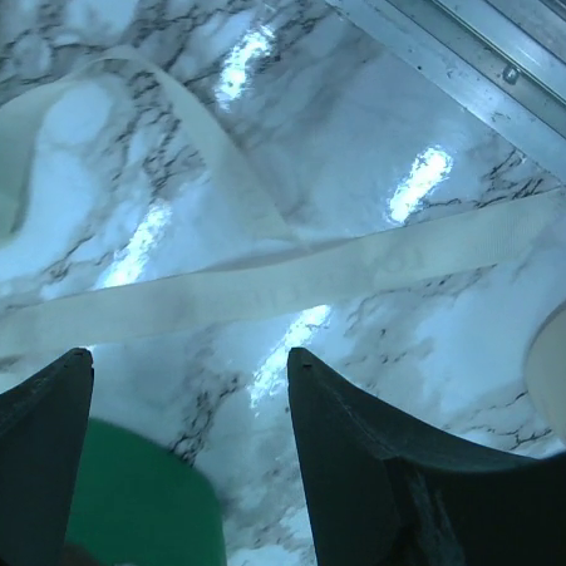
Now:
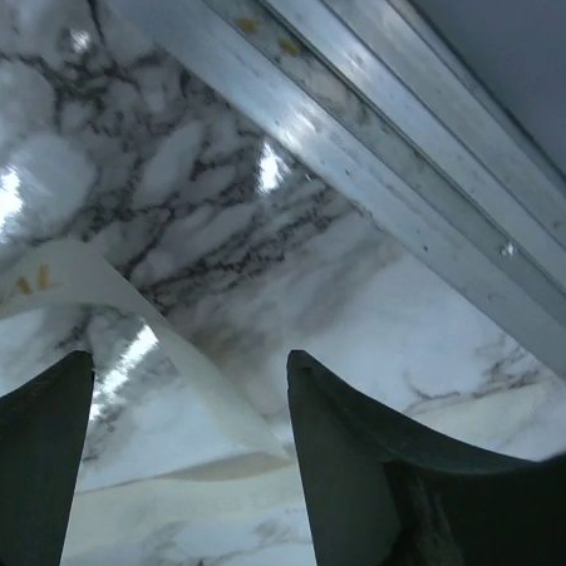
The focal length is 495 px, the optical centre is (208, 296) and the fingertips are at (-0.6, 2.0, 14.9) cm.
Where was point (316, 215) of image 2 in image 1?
[303, 17]
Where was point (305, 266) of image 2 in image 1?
[299, 64]
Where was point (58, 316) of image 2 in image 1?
[118, 111]
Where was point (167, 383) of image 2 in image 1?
[197, 176]
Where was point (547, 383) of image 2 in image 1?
[555, 193]
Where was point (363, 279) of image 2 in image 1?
[349, 75]
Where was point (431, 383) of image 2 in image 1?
[429, 188]
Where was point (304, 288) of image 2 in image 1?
[300, 85]
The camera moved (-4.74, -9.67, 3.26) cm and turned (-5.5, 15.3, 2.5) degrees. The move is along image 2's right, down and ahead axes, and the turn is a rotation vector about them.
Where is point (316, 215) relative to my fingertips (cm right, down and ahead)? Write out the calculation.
Same point in image 1: (303, 17)
Lens distortion: small
With the camera's turn undone = (303, 17) rotated by (5.5, -15.3, -2.5) degrees = (157, -47)
Disparity in y = -47 - 215 = -262 px
Pixels from centre = -47 - 296 = -343 px
Depth = (focal length × move down - pixels from centre × move ahead) / disparity = (495 × (-9.67) - (-343) × 3.26) / (-262) = (-4786.65 - (-1118.18)) / (-262) = -3668.47 / (-262) = 14.0 cm
Right of the camera = (x - centre x) × depth / focal length = (316 - 208) × 14.0 / 495 = 3.1 cm
Down from the camera = (y - centre y) × depth / focal length = (215 - 296) × 14.0 / 495 = -2.3 cm
Offset = (right, down, depth) - fingertips = (3.1, -2.3, 14.0) - (-0.6, 2.0, 14.9) = (3.7, -4.3, -0.9) cm
Between the fingers? no
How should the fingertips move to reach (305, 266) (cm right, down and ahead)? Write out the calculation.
Same point in image 1: (299, 64)
Lens distortion: small
With the camera's turn undone = (299, 64) rotated by (5.5, -15.3, -2.5) degrees = (155, 5)
Disparity in y = 5 - 266 = -261 px
Pixels from centre = 5 - 296 = -291 px
Depth = (focal length × move down - pixels from centre × move ahead) / disparity = (495 × (-9.67) - (-291) × 3.26) / (-261) = (-4786.65 - (-948.66)) / (-261) = -3837.99 / (-261) = 14.7 cm
Right of the camera = (x - centre x) × depth / focal length = (305 - 208) × 14.7 / 495 = 2.9 cm
Down from the camera = (y - centre y) × depth / focal length = (266 - 296) × 14.7 / 495 = -0.9 cm
Offset = (right, down, depth) - fingertips = (2.9, -0.9, 14.7) - (-0.6, 2.0, 14.9) = (3.5, -2.9, -0.2) cm
Between the fingers? no
